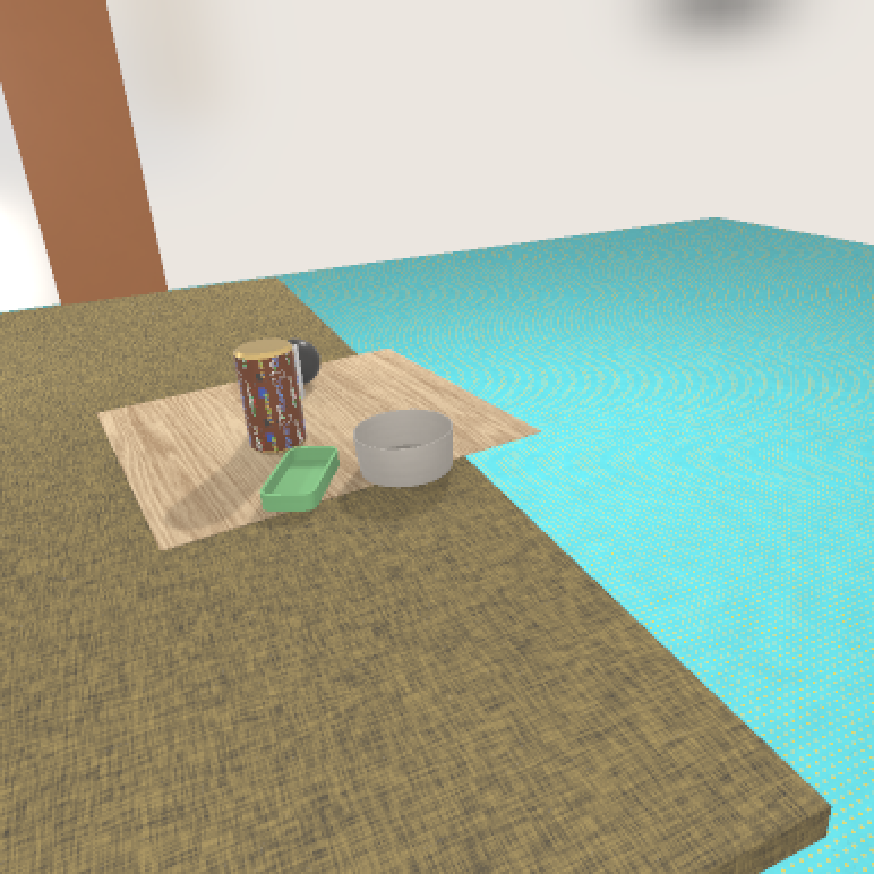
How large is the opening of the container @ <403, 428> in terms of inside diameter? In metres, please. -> roughly 0.11 metres
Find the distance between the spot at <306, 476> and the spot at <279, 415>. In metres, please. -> roughly 0.09 metres
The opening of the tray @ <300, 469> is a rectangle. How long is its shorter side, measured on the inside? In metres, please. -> roughly 0.05 metres
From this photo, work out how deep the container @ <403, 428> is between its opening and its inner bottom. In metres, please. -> roughly 0.04 metres
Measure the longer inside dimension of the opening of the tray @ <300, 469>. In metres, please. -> roughly 0.11 metres
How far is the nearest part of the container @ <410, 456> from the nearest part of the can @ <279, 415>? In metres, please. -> roughly 0.09 metres
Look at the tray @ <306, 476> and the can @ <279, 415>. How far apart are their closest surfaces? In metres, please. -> roughly 0.03 metres
